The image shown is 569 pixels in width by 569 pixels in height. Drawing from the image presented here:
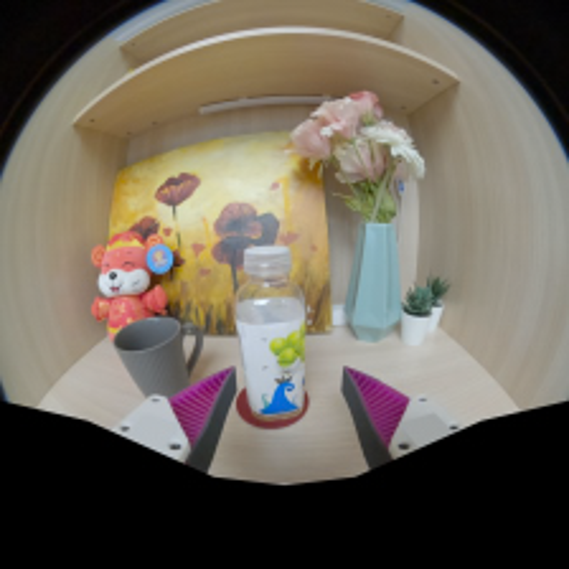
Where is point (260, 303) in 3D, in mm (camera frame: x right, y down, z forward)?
(-19, 16, 174)

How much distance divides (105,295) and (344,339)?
1.476ft

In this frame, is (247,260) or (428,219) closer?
(247,260)

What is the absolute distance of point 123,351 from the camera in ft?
0.545

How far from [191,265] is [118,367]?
0.798 ft

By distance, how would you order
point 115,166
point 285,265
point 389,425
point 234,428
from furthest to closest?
point 115,166, point 234,428, point 285,265, point 389,425

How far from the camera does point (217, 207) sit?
1.265 feet

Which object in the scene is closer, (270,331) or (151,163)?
(270,331)

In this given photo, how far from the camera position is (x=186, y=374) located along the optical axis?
0.232 meters

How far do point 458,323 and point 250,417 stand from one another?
384 mm

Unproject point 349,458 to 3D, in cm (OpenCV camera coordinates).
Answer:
(6.2, 16.8, 15.6)

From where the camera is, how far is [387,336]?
379mm

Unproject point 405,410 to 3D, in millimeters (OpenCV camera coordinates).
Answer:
(60, 63, 85)

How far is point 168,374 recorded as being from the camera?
0.196 meters

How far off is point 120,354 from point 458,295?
1.685ft

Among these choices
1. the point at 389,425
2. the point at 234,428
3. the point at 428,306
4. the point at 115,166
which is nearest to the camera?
the point at 389,425

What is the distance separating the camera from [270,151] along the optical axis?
375mm

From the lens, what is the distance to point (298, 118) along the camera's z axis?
38.9 cm

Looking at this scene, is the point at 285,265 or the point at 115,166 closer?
the point at 285,265

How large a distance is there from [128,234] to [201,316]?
21.4 cm

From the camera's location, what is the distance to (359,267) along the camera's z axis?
1.128 feet

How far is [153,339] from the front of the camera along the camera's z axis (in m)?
0.247

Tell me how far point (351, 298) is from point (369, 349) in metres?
0.093
